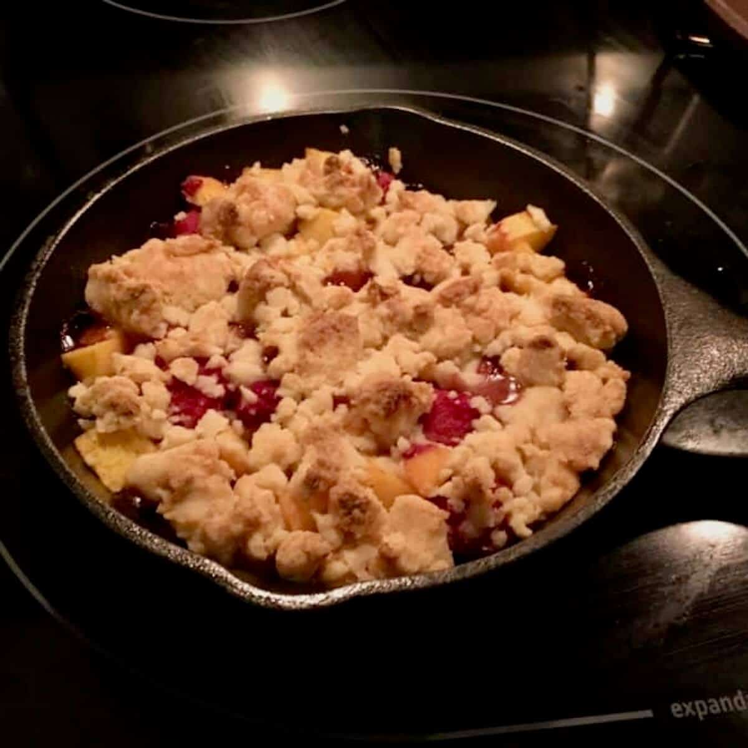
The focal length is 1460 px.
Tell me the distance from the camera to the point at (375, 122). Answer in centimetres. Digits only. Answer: 52.9
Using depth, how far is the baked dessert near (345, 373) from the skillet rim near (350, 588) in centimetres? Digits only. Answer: 9.3
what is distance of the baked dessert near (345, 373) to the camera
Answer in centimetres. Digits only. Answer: 45.7
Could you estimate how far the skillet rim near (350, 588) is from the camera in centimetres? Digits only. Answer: 38.4
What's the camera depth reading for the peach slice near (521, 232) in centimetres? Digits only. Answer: 50.7
